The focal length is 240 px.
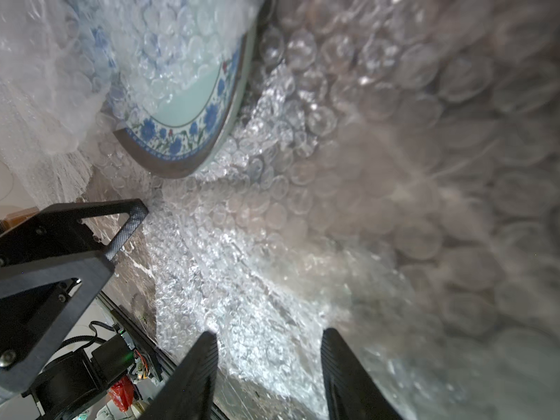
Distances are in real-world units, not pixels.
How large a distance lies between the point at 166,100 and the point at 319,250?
111 millimetres

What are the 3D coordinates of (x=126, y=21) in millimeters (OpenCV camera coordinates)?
(-84, -96, 124)

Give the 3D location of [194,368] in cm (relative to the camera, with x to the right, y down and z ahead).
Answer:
(-2.6, 4.5, 7.1)

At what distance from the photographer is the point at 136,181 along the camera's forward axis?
197mm

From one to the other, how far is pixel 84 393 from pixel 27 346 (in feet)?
1.232

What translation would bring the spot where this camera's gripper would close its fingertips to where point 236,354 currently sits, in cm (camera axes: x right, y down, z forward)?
(-3.2, 6.0, 9.7)

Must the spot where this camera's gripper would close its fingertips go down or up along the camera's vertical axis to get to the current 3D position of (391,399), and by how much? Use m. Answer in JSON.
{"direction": "down", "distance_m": 0.030}

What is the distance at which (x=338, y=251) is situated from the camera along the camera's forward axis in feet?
0.323

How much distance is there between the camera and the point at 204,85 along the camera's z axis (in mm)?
105

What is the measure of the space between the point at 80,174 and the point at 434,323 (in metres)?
0.380

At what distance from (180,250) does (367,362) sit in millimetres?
148

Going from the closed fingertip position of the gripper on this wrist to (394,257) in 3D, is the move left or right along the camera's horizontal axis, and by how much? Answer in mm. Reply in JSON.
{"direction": "right", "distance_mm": 44}

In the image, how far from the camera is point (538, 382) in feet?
0.240

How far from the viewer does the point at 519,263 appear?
0.066 meters

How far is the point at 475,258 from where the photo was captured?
7.1 centimetres

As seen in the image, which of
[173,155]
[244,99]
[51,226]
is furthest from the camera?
[51,226]

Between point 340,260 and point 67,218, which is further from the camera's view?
point 67,218

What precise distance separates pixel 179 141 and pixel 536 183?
138mm

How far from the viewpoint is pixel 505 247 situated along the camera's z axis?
6.6 cm

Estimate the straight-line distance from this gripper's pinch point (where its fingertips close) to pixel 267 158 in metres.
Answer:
0.072

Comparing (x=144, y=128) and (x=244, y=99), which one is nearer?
(x=244, y=99)

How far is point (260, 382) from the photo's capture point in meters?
0.186

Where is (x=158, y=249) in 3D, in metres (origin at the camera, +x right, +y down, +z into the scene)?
(-0.115, 0.034, 0.217)

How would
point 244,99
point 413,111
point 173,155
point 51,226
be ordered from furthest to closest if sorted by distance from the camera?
point 51,226 → point 173,155 → point 244,99 → point 413,111

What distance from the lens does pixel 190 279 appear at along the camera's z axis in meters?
0.196

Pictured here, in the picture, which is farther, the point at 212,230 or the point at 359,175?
the point at 212,230

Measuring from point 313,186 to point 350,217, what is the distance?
18mm
